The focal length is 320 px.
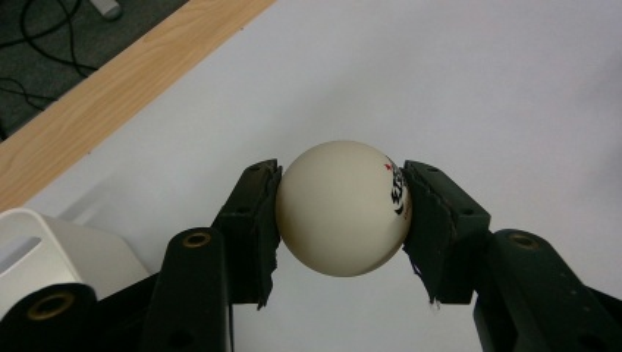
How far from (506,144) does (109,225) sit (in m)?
0.365

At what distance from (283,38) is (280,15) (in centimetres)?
3.1

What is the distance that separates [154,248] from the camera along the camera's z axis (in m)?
0.276

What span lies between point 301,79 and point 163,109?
141mm

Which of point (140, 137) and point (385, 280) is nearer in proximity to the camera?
point (385, 280)

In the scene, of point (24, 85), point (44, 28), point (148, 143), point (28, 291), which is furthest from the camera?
point (44, 28)

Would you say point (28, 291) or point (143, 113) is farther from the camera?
point (143, 113)

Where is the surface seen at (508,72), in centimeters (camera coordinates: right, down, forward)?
(19.1, -10.1, 30.7)

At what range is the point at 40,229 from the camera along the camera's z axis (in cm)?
21.7

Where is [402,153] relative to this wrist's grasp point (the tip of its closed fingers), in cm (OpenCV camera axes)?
(7.4, -2.8, 17.5)

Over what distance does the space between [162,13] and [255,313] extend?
1.287m

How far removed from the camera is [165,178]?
29.5 centimetres

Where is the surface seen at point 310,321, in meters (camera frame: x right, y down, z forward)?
(-0.001, 0.116, 0.252)

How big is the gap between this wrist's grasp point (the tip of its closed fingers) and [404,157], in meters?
0.191

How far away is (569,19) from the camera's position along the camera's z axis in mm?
320

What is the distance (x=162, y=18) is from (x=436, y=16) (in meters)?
1.174

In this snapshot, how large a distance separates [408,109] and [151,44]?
30.0 cm

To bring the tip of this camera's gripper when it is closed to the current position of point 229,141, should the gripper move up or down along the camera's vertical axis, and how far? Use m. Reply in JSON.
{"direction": "up", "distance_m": 0.040}

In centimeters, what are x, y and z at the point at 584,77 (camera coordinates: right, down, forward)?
(26.0, -9.5, 30.0)

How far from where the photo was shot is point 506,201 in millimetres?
271

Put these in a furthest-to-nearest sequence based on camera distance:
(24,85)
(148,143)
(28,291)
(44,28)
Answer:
(44,28) > (24,85) > (148,143) > (28,291)

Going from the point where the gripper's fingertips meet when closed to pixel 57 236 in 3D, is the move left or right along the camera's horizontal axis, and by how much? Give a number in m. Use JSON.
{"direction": "left", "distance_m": 0.163}

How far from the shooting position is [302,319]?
0.829 ft

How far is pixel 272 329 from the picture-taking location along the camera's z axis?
252mm

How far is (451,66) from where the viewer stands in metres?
0.312

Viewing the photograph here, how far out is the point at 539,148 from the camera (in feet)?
0.928

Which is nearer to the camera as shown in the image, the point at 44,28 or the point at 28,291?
the point at 28,291
